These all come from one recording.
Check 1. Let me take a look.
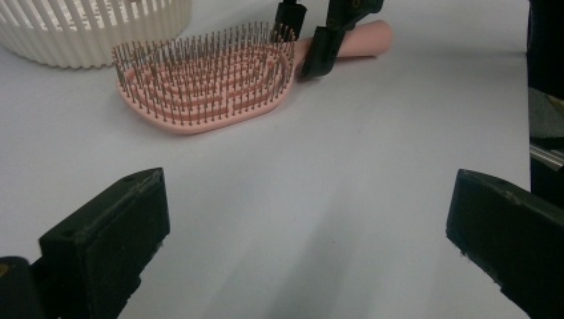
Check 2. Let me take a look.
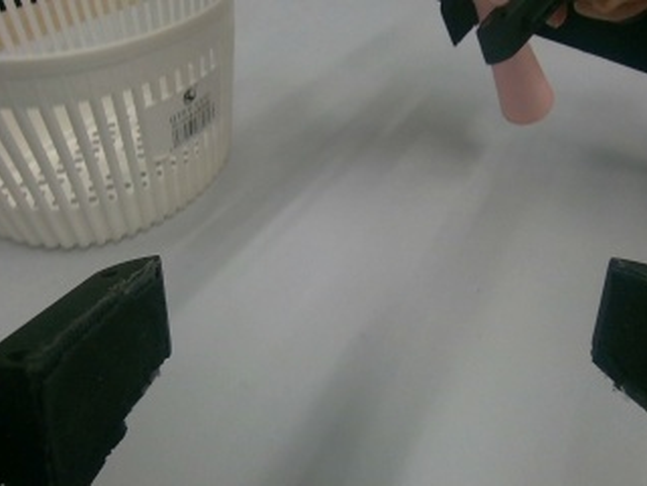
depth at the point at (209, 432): 0.173 metres
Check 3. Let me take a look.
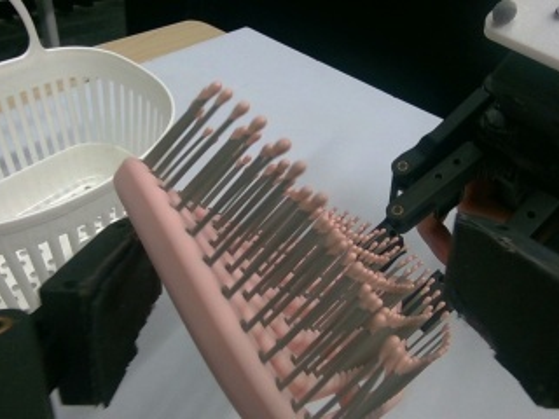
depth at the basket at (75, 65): 0.235 metres
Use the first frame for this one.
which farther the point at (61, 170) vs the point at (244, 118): The point at (244, 118)
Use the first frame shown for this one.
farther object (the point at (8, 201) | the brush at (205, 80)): The brush at (205, 80)
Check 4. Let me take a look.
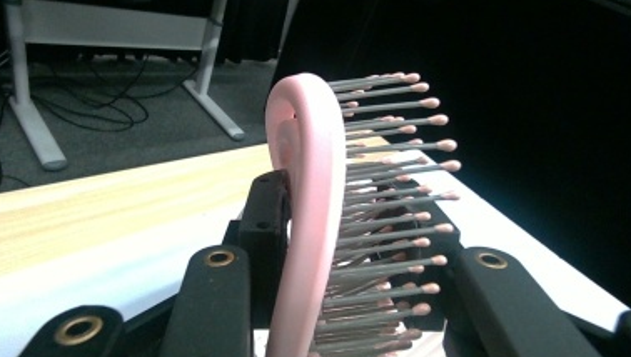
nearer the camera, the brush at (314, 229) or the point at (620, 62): The brush at (314, 229)
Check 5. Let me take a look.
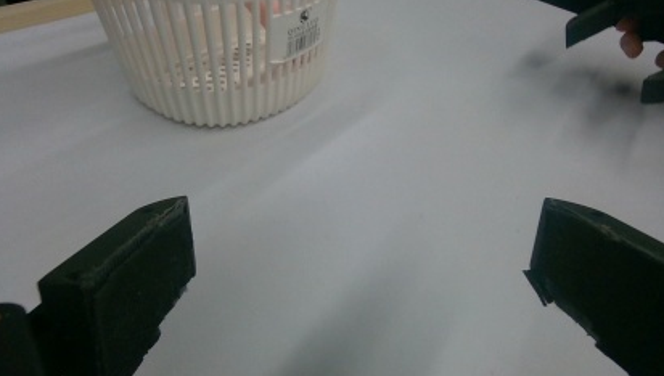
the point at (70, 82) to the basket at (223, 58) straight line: 0.137 metres
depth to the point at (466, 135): 0.265 metres
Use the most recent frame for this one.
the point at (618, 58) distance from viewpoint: 0.390 metres
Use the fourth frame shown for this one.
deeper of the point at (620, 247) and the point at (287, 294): The point at (620, 247)
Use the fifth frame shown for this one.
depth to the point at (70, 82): 0.245 metres
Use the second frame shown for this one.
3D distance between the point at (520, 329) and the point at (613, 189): 0.167 metres
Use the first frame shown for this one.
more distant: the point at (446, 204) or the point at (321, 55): The point at (321, 55)
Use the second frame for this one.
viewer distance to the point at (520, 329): 0.224 metres
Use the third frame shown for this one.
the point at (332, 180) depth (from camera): 0.365 metres
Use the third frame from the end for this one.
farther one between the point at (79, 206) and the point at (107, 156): The point at (107, 156)
